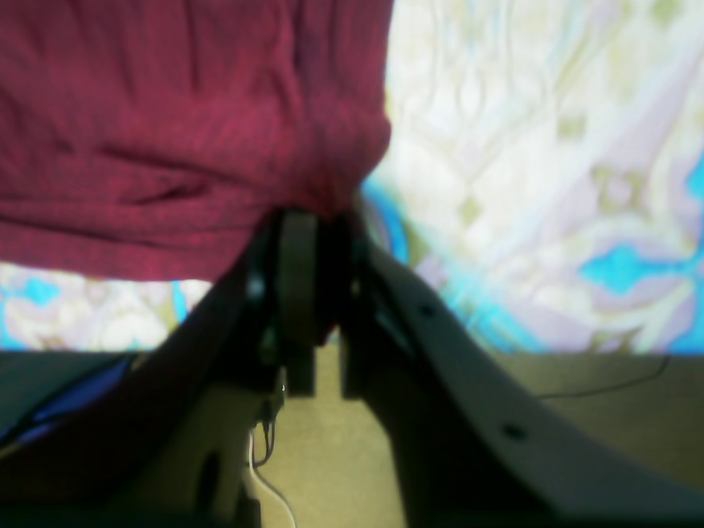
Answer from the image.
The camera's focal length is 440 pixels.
(1) Length of the straight line joining the point at (595,121) and the point at (444,295) (inches)? Just the number.
Solution: 2.5
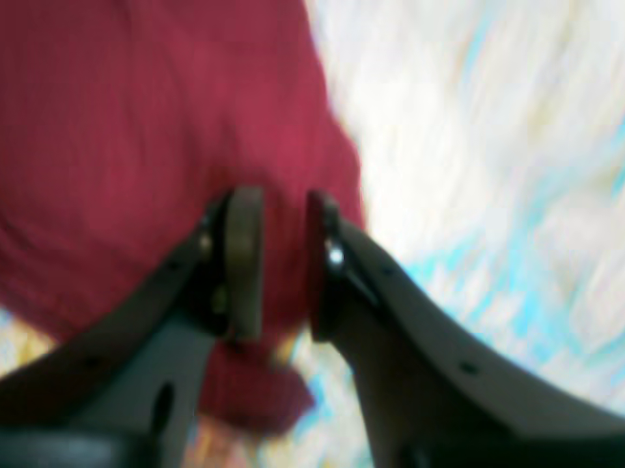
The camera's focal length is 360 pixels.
(2) Length of the straight line joining the point at (34,270) and the point at (588,306) (inches)? Just the number.
Solution: 12.5
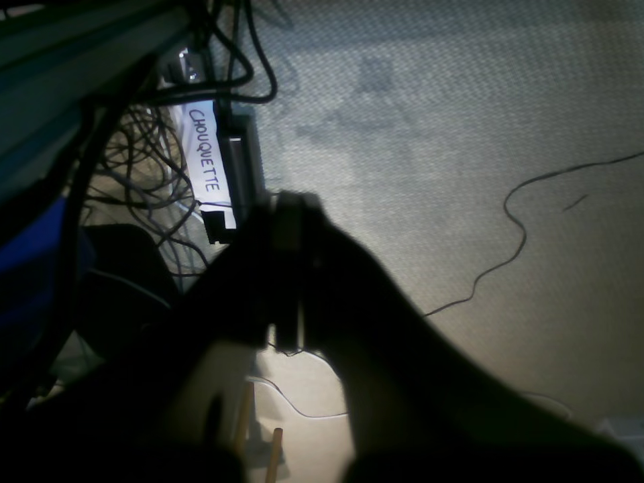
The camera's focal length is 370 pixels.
(3) Length of the straight line joining the point at (633,159) and the point at (420,263) (inches)? Just the number.
Solution: 14.3
